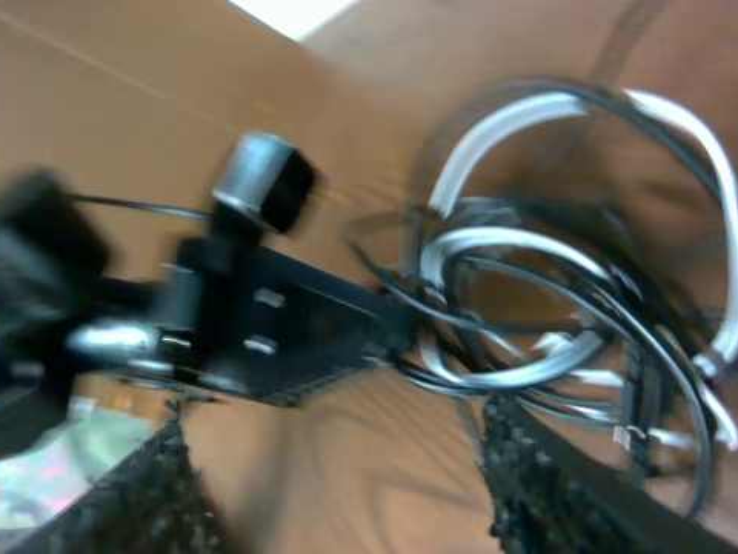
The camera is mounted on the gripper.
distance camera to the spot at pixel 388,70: 0.592 m
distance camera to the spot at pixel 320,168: 0.659 m
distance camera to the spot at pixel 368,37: 0.678 m
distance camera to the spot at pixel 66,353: 0.252 m
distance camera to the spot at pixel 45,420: 0.251 m
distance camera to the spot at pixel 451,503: 0.313 m
